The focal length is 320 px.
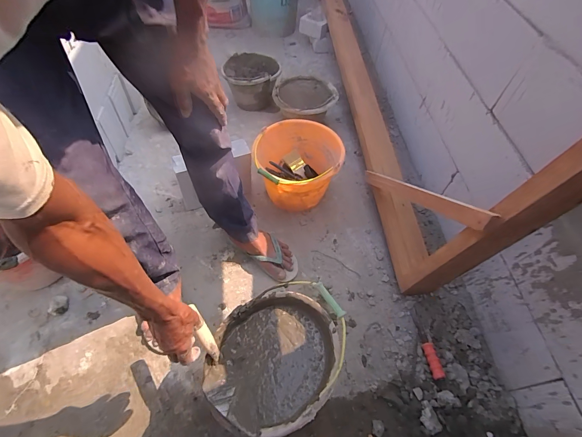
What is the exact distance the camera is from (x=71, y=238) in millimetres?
347

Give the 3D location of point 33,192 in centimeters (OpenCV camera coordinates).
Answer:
(-21.9, -2.2, 27.3)

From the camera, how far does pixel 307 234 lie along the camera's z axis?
1082 mm

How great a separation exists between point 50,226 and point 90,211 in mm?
49

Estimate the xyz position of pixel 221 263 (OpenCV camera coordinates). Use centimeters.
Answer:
(-21.9, 14.1, 101.7)

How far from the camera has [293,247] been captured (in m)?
1.067

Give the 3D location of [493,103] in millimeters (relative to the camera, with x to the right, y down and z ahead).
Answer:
(532, -303, 845)

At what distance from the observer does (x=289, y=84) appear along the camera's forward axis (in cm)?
130.5

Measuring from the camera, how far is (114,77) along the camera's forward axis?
1.197 m

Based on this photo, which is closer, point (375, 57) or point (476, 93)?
point (476, 93)

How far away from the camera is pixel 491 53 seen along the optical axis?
854 millimetres

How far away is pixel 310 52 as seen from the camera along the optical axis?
1805mm

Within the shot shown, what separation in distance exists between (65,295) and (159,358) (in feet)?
1.093

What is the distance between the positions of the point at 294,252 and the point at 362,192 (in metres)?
0.363

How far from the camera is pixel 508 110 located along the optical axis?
0.795 m

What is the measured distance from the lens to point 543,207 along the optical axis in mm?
570

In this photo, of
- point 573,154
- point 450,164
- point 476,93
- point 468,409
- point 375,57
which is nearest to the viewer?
point 573,154

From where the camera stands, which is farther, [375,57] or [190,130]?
[375,57]

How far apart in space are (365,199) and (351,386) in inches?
24.75

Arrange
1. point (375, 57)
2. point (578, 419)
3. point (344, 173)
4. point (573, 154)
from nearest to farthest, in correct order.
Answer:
point (573, 154)
point (578, 419)
point (344, 173)
point (375, 57)

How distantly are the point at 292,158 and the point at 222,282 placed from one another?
0.495 metres

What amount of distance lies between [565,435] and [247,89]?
139.2cm
